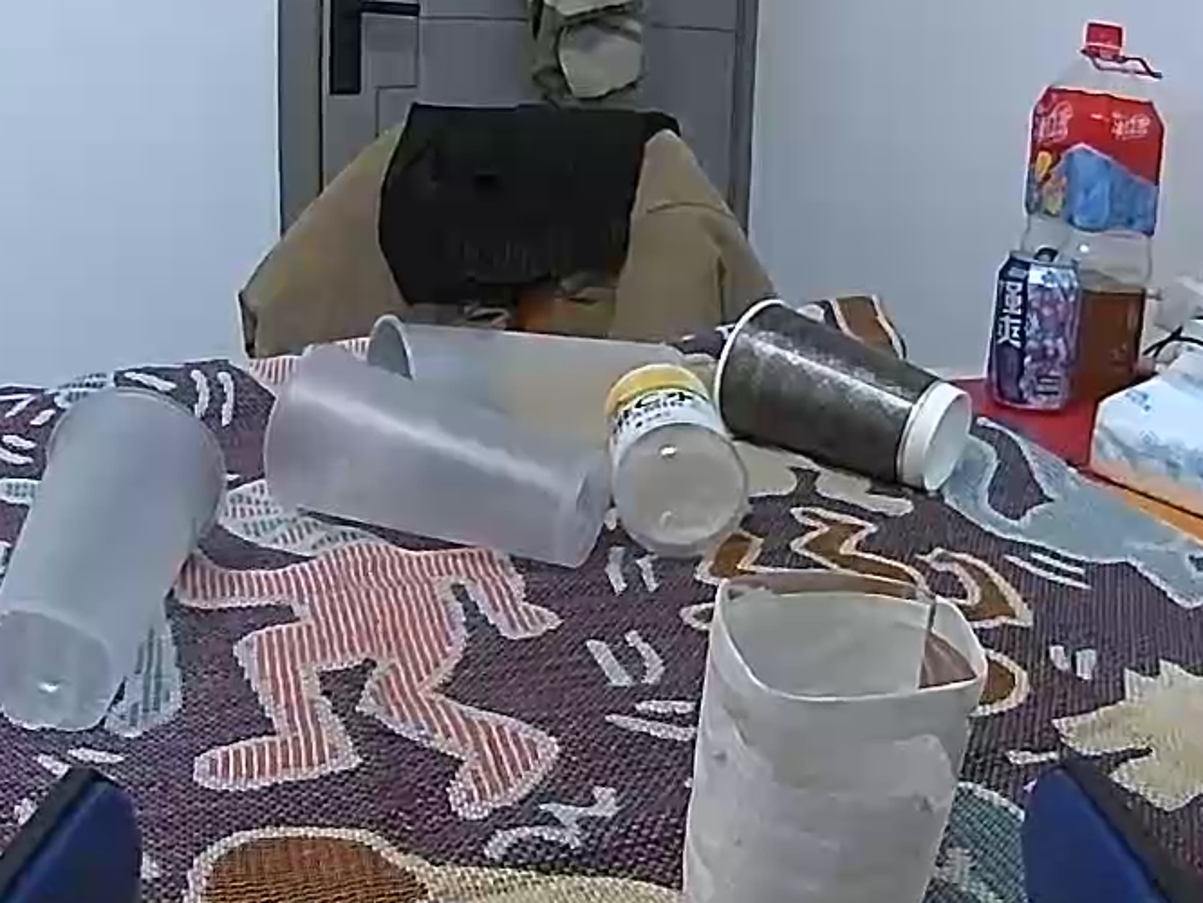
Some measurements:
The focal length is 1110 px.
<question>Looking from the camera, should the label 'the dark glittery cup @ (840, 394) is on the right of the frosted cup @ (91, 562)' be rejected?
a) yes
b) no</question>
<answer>b)</answer>
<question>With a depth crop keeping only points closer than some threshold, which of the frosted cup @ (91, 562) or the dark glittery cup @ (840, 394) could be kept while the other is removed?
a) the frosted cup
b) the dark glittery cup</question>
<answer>a)</answer>
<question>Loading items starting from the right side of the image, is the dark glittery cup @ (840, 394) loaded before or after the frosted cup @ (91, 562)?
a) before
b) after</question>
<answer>a)</answer>
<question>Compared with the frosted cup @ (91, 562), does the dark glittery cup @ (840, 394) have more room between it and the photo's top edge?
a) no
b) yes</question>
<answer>a)</answer>
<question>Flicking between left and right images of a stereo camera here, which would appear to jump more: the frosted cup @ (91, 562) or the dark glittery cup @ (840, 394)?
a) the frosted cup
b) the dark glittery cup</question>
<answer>a)</answer>
